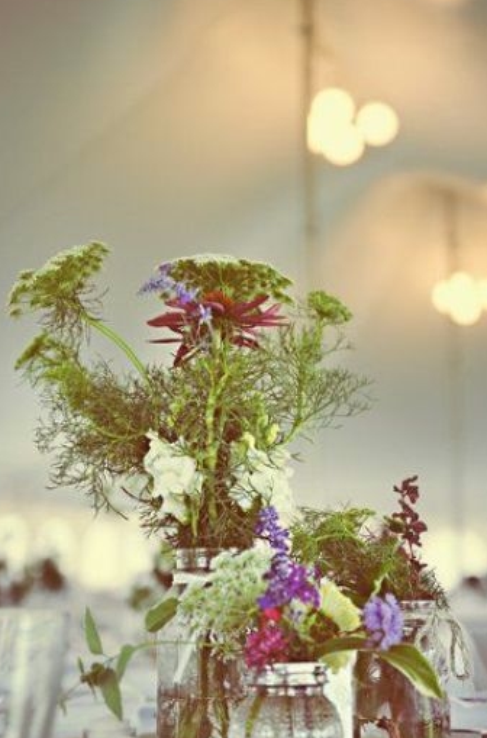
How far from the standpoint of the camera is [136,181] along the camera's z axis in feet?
21.8

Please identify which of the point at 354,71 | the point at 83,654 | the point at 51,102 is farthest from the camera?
the point at 354,71

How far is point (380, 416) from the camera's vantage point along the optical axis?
29.8ft

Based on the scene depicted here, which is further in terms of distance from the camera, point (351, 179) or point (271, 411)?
point (351, 179)

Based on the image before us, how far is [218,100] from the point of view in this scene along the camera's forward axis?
6.61m

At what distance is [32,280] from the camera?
1.32 m

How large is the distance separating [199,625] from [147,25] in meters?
4.74

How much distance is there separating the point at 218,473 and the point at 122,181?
216 inches

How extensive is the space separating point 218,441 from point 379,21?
5.27 metres

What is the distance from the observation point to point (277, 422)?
132 centimetres

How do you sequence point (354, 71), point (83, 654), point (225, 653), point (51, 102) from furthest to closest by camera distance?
point (354, 71) > point (51, 102) > point (83, 654) > point (225, 653)

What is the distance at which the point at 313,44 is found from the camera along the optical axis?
6670mm

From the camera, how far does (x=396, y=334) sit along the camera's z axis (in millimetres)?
9041

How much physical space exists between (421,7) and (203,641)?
15.8 feet

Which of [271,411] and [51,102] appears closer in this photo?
[271,411]

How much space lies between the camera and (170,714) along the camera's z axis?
1229mm

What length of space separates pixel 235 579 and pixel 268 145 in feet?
19.3

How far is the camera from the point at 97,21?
17.2ft

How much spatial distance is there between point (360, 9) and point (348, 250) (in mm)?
2532

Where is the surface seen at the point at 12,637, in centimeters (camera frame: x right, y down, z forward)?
(-14, 17, 81)

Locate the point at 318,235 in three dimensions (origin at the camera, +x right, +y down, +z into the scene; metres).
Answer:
(0.44, -0.79, 7.61)

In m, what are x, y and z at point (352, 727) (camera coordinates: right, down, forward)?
(0.10, 0.34, 1.23)

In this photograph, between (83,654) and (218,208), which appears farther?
(218,208)
